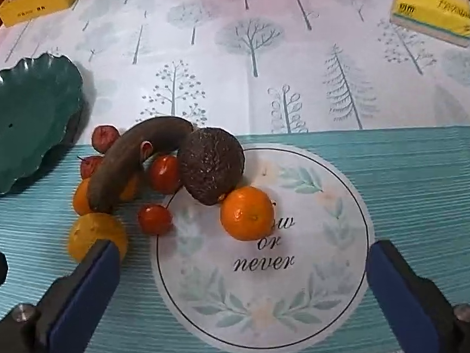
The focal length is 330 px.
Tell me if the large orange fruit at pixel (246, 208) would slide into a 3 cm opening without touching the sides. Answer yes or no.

no

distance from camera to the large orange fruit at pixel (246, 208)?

26.4 cm

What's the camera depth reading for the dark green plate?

37.9 cm

